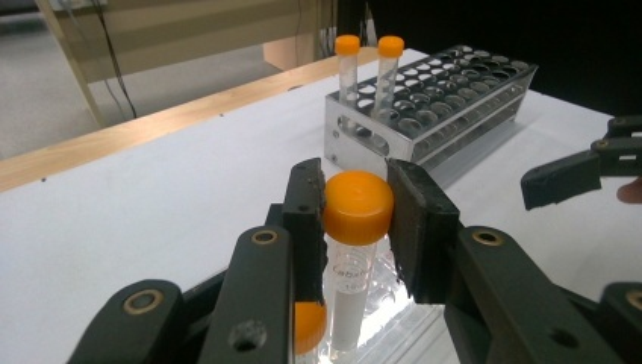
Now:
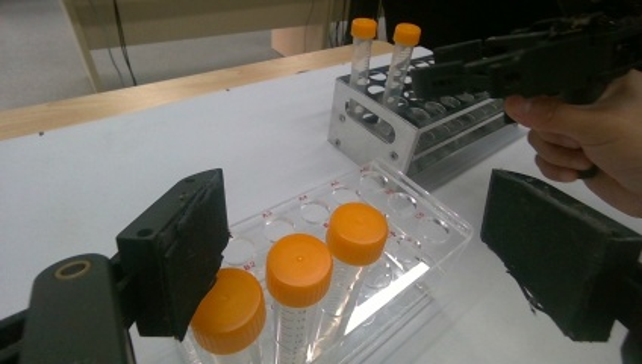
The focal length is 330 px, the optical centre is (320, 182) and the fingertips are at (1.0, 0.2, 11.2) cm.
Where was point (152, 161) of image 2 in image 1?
[152, 197]
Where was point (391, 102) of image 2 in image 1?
[382, 113]
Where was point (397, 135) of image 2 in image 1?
[391, 148]
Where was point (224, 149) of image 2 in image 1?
[223, 177]
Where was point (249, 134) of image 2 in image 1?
[246, 158]
